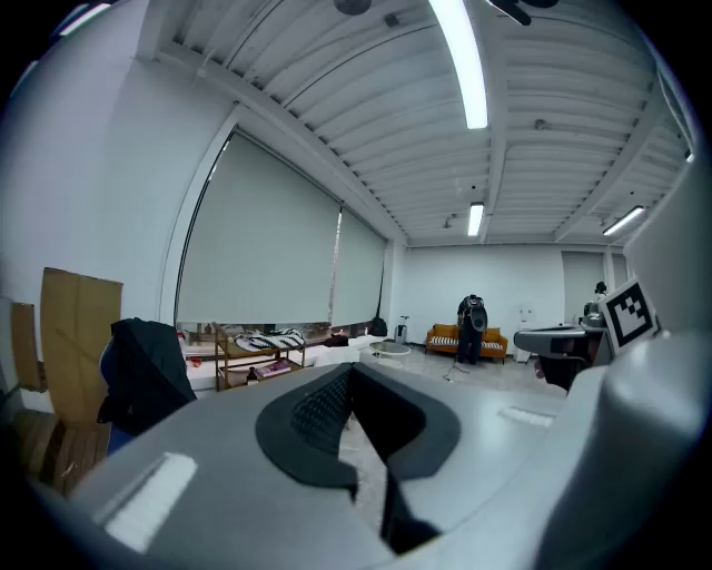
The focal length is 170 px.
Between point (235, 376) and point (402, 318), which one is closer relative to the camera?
point (235, 376)

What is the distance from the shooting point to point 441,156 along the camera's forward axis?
1.650 metres

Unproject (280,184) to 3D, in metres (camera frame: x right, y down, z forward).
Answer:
(-0.778, -1.067, 1.618)

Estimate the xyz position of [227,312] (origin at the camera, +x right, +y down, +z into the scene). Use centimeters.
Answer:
(-106.1, 26.7, 123.2)

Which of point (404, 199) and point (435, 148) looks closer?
point (435, 148)

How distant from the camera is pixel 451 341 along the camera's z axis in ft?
10.771

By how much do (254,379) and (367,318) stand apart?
2.641m

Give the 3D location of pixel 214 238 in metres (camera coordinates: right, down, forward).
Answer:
(-1.125, -0.347, 1.127)

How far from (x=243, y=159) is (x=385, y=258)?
3318 mm

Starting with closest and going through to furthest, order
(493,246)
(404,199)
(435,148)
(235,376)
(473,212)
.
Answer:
(235,376)
(435,148)
(473,212)
(404,199)
(493,246)

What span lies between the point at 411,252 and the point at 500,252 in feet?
7.827

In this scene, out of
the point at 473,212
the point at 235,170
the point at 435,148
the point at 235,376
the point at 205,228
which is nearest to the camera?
the point at 235,376

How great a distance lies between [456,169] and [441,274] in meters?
2.826

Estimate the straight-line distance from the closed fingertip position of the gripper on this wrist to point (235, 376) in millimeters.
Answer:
1311

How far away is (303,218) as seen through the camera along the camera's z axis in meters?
1.908

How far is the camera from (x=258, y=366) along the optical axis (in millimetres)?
1213

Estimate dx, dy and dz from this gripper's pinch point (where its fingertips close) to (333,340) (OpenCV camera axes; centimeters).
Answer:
(-27.2, 79.0, 219.8)

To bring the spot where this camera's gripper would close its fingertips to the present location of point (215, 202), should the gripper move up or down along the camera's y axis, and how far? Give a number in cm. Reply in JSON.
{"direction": "up", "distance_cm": 71.6}

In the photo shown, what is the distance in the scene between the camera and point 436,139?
1443mm

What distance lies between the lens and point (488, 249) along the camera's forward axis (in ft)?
11.648

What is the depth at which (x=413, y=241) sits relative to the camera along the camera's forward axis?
450.2cm

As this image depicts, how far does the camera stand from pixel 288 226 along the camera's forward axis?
5.726ft

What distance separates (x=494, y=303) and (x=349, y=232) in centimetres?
378.2

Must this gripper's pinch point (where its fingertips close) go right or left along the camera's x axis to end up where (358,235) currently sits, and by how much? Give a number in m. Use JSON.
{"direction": "right", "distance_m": 0.119}

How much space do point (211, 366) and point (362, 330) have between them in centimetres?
261.2

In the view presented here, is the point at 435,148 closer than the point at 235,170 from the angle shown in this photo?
No

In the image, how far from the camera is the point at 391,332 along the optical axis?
381.7 cm
